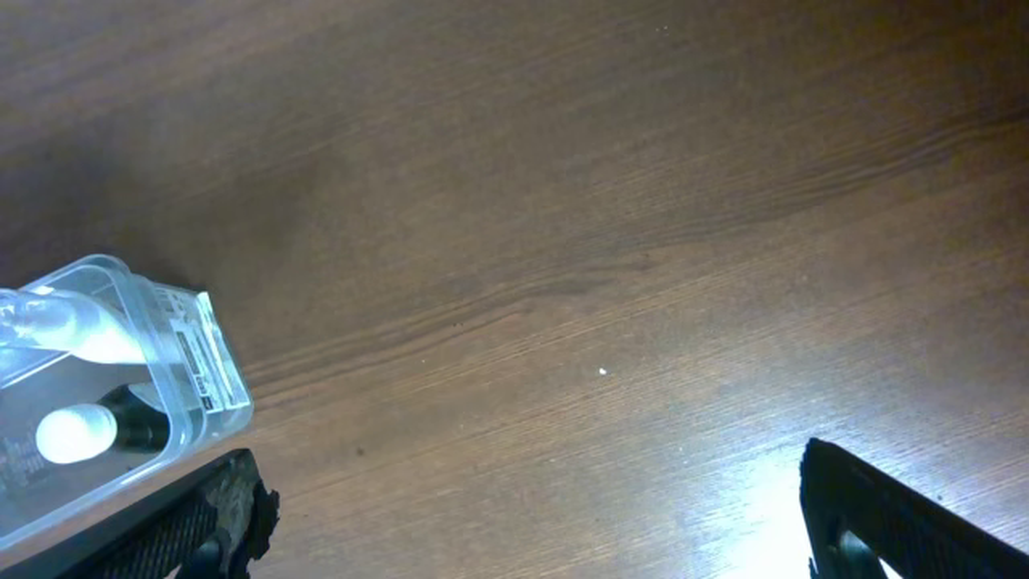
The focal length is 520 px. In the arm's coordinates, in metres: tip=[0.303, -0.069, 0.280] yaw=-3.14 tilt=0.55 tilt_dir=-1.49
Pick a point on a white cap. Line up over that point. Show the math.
White cap: at (76, 431)
Spot straight below the gripper: (529, 384)
Error right in the picture ≈ -0.245 m
Error up in the picture ≈ -0.023 m
Picture right, in the arm's axes = (cos(yaw), sin(yaw)) = (cos(-3.14), sin(-3.14)) = (-1.000, -0.002)
Picture up, in the arm's axes = (-sin(yaw), cos(yaw)) = (0.002, -1.000)
Move = error right × picture right + error up × picture up = -0.245 × (-1.000, -0.002) + (-0.023) × (0.002, -1.000) = (0.245, 0.023) m
Target = tip + move = (0.303, -0.069) + (0.245, 0.023) = (0.548, -0.046) m
Length of the move = √(0.245² + 0.023²) = 0.246 m
Lined up to begin with (within 0.02 m)? 0.246 ≥ 0.02, so no
